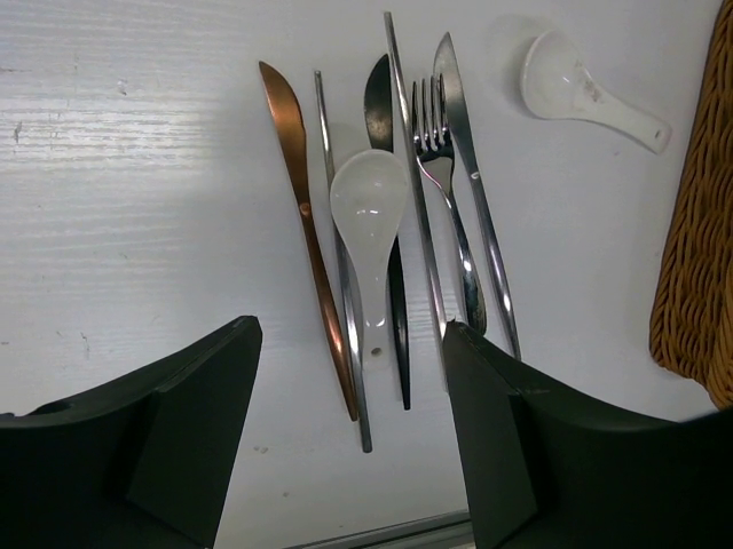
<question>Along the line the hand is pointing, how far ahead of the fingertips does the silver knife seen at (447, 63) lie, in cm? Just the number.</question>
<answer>16.4</answer>
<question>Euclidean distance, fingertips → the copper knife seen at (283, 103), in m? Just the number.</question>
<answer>0.135</answer>
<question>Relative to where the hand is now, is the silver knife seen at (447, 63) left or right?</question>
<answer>right</answer>
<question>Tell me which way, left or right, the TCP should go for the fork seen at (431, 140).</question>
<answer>right</answer>
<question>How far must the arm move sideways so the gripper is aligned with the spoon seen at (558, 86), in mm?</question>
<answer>right 114</answer>
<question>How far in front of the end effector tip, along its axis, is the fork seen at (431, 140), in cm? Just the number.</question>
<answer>13.9</answer>
